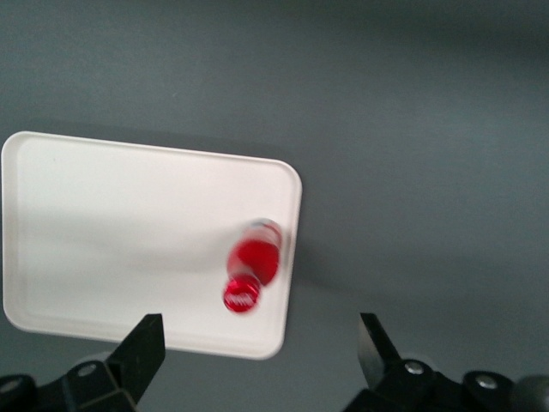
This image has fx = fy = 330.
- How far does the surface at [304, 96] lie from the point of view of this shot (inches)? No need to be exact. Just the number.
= 16
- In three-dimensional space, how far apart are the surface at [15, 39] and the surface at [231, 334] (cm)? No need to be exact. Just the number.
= 46
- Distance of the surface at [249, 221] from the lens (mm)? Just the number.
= 432
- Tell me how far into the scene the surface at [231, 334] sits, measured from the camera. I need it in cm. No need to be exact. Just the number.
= 46
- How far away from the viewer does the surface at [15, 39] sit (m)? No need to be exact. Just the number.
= 0.40
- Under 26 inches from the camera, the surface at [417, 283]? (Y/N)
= Y
